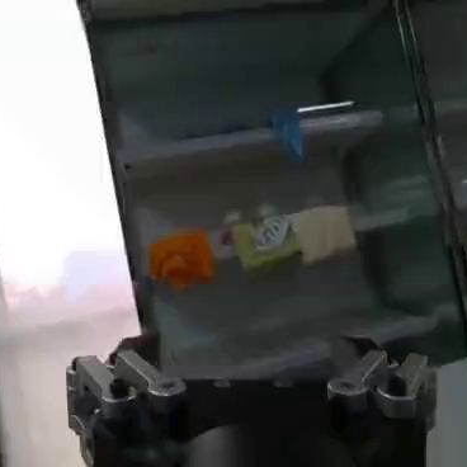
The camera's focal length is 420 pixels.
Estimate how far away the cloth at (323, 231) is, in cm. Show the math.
Real size ≈ 15.8 cm
Edges: (315, 208), (332, 256)
Size in pixels = √((332 - 315)² + (256 - 208)²) = 51 px
Depth = focal length · real size / size in pixels = 420 · 15.8 / 51 = 130.1 cm
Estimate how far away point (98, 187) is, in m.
1.788
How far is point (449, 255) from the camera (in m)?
1.277
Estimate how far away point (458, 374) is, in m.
0.717
